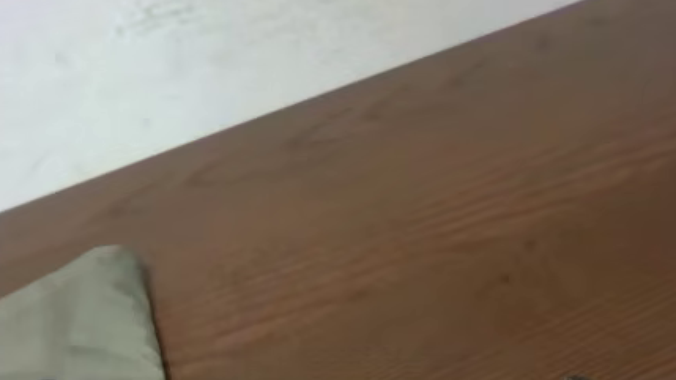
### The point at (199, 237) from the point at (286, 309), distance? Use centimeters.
Straight line: 12.9 centimeters.

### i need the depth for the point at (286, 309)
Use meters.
Roughly 0.344 meters.

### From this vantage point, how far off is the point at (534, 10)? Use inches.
It's about 28.3 inches away.

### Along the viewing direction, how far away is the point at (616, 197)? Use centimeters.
Depth: 38.1 centimeters.

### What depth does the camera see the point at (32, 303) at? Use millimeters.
344 millimeters from the camera.

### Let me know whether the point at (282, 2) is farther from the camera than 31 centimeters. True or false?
True.

